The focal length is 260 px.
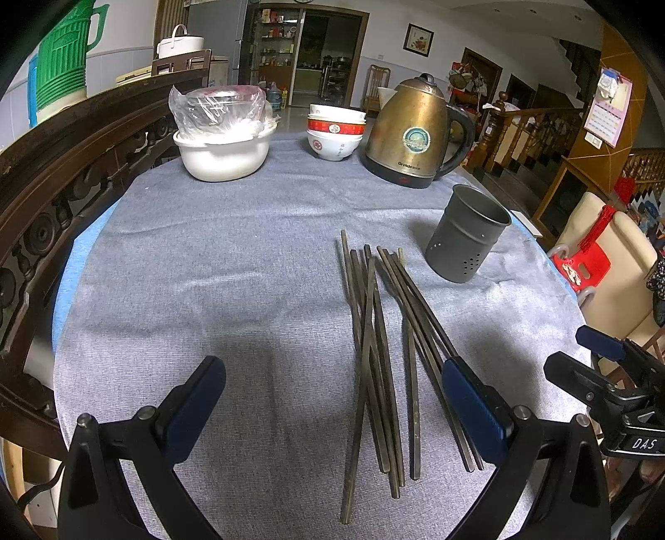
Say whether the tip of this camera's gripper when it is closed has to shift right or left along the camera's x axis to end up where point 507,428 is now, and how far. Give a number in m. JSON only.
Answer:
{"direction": "right", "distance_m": 0.054}

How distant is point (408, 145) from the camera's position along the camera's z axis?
1.296 feet

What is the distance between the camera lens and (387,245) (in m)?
0.318

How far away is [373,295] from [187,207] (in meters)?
0.285

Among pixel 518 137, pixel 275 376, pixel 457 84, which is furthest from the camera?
pixel 457 84

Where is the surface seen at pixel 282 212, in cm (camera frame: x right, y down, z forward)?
(-6.6, -9.9, 33.2)

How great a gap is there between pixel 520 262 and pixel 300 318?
39.6 centimetres

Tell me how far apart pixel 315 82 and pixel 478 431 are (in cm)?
529.2

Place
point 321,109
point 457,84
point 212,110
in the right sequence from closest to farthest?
point 212,110 → point 321,109 → point 457,84

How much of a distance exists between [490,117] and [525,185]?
91.6cm

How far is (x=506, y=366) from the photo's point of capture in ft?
0.731

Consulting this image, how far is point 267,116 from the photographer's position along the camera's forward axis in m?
0.347

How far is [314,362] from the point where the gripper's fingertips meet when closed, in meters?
0.078

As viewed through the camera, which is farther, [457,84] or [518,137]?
[457,84]

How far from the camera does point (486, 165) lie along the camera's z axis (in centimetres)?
249.2

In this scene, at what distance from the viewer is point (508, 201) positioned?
210.8 centimetres

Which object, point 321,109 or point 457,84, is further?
point 457,84

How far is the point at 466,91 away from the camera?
335.8cm

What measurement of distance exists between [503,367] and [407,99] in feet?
1.458

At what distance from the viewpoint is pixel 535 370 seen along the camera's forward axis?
0.728ft

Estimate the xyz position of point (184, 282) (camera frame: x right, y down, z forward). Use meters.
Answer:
(-0.150, -0.003, 0.229)

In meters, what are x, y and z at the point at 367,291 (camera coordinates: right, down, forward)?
(0.035, 0.006, 0.246)

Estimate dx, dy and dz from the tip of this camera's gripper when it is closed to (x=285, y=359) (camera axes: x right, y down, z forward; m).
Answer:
(-0.037, 0.025, 0.068)

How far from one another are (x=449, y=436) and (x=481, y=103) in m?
5.753

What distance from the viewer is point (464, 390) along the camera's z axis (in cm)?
8.5

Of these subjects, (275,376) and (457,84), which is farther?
(457,84)

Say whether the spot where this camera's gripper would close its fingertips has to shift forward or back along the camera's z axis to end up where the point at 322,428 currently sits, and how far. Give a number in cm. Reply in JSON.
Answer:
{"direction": "forward", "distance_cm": 3.6}
